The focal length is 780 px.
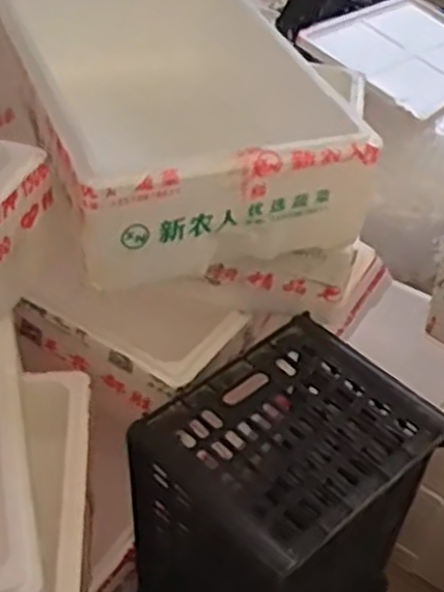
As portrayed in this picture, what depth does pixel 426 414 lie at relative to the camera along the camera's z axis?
1.097m

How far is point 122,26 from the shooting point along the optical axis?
1.342m

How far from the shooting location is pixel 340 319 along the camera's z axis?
1441mm

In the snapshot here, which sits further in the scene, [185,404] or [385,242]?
[385,242]

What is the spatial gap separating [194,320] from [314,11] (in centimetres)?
152.4

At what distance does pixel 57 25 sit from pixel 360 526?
911mm

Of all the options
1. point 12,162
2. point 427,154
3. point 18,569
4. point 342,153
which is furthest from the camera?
point 427,154

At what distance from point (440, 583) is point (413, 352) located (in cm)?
48.3

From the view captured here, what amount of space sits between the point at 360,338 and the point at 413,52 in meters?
0.912

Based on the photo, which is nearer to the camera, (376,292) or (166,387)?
(166,387)

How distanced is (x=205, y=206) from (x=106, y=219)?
0.127m

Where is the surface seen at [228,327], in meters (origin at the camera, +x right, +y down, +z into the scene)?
(0.011, 0.051, 1.246)

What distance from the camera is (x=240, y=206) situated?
3.347 feet

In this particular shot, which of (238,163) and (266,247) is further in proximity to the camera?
(266,247)

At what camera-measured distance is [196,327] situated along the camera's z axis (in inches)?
50.73

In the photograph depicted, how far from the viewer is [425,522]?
1327 mm

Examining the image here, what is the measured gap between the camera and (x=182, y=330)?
1.284 meters

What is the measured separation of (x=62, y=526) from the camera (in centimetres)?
98.1

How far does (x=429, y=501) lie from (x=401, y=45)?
53.13 inches

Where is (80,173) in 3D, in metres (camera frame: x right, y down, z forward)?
(-0.170, -0.145, 0.956)

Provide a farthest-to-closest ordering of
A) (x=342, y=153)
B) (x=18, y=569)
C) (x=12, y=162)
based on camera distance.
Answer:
(x=342, y=153) → (x=12, y=162) → (x=18, y=569)

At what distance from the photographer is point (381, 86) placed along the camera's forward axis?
2.009 m

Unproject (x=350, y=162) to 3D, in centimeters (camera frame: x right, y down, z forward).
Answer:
(16.9, -17.4, 103.8)
